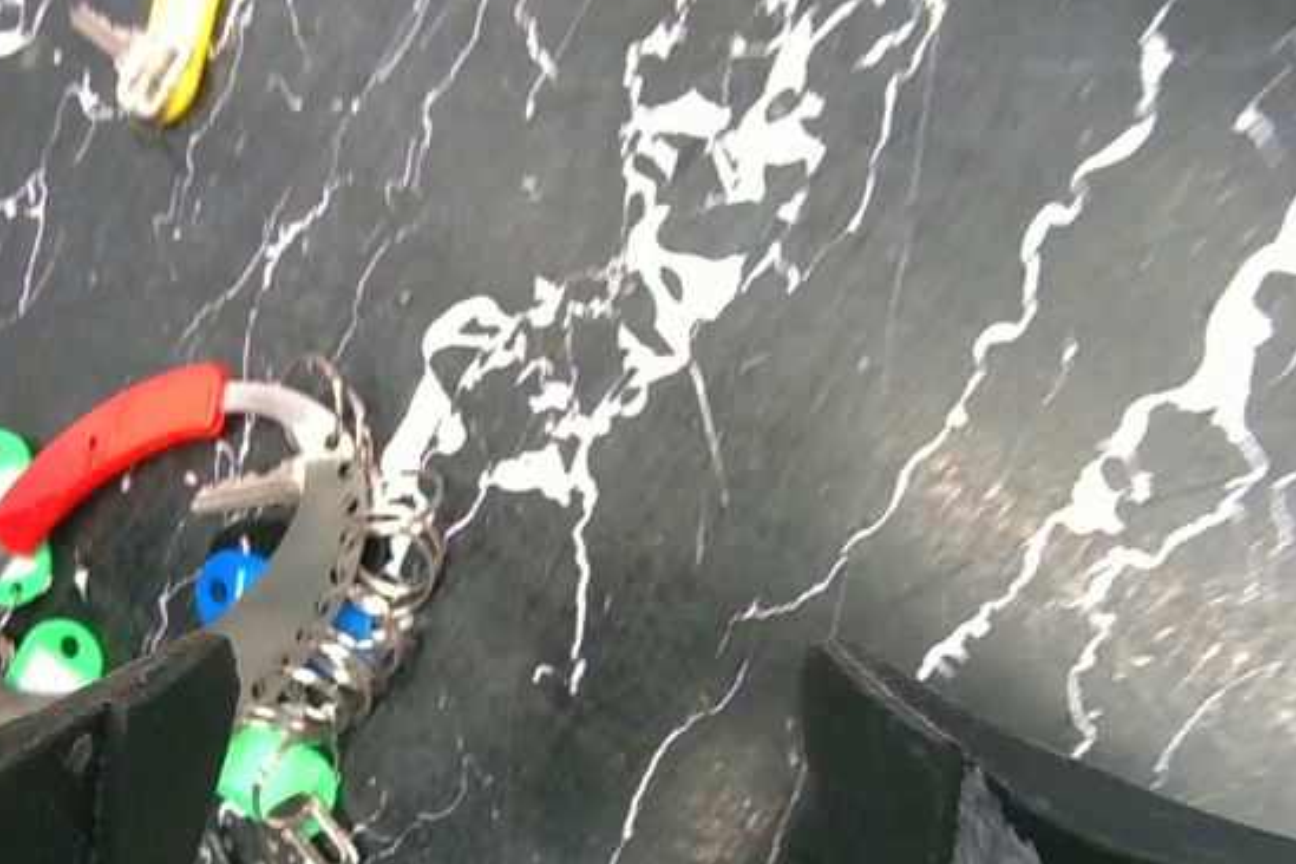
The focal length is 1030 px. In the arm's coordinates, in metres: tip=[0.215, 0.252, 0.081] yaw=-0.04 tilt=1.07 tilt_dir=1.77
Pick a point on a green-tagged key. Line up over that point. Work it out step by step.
Green-tagged key: pixel (60, 657)
Where the gripper would land: (651, 665)
Offset right in the picture: about -0.155 m
Offset up in the picture: about 0.004 m
Picture right, in the arm's axes = (cos(yaw), sin(yaw)) = (cos(-0.04), sin(-0.04)) = (0.999, -0.040)
Picture up, in the arm's axes = (-sin(yaw), cos(yaw)) = (0.040, 0.999)
Move = offset right * picture right + offset up * picture up = -0.155 * (0.999, -0.040) + 0.004 * (0.040, 0.999) = (-0.155, 0.010) m
Target = tip + move = (0.215, 0.252) + (-0.155, 0.010) = (0.060, 0.262) m
Length of the move = sqrt((-0.155)^2 + 0.010^2) = 0.155 m
Lined up before moving (within 0.02 m)? 0.155 >= 0.02, so no
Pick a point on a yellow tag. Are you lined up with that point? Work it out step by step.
Yellow tag: pixel (199, 5)
Where the gripper would land: (651, 665)
Offset right in the picture: about -0.117 m
Offset up in the picture: about 0.173 m
Picture right, in the arm's axes = (cos(yaw), sin(yaw)) = (cos(-0.04), sin(-0.04)) = (0.999, -0.040)
Picture up, in the arm's axes = (-sin(yaw), cos(yaw)) = (0.040, 0.999)
Move = offset right * picture right + offset up * picture up = -0.117 * (0.999, -0.040) + 0.173 * (0.040, 0.999) = (-0.110, 0.178) m
Target = tip + move = (0.215, 0.252) + (-0.110, 0.178) = (0.105, 0.430) m
Length of the move = sqrt((-0.110)^2 + 0.178^2) = 0.209 m
Lined up (within 0.02 m)? 0.209 >= 0.02, so no
